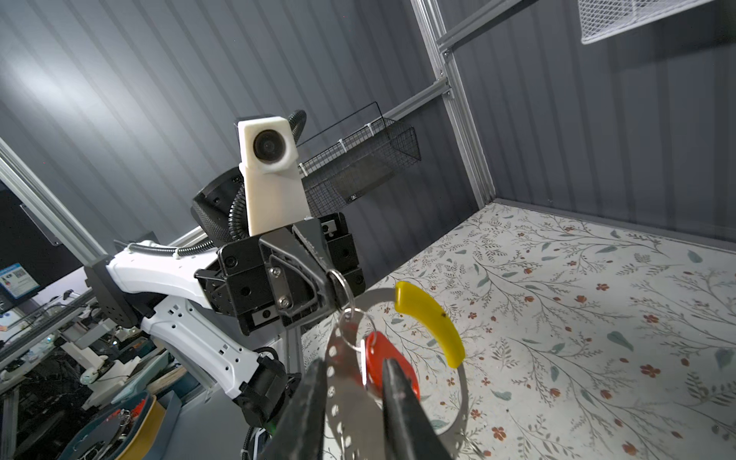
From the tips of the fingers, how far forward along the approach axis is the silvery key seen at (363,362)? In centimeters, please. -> Around 0.8 centimeters
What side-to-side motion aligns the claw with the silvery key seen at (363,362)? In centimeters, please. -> 0.5 centimeters to the right
